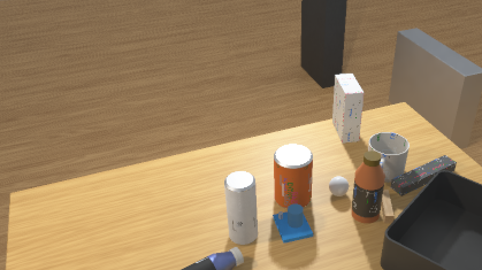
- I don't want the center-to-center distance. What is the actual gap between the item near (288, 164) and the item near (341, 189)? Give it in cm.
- 3.6 cm
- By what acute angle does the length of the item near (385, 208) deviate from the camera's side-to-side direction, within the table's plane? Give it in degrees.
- 84 degrees
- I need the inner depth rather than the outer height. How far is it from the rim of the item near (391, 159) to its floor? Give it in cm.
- 6.9 cm
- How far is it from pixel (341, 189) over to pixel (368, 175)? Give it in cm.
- 10.8 cm
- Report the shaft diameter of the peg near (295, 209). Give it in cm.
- 2.8 cm
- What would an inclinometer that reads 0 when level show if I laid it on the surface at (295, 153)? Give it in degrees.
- 0 degrees
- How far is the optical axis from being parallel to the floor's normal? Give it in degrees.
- 56 degrees
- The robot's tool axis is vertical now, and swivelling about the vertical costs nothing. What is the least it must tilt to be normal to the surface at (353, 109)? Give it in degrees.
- 90 degrees
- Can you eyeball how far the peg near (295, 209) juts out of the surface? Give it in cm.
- 3.4 cm
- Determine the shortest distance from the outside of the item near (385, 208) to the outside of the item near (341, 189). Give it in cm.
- 6.2 cm
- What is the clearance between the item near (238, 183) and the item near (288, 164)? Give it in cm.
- 7.4 cm
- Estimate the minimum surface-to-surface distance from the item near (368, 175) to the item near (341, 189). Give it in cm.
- 2.7 cm
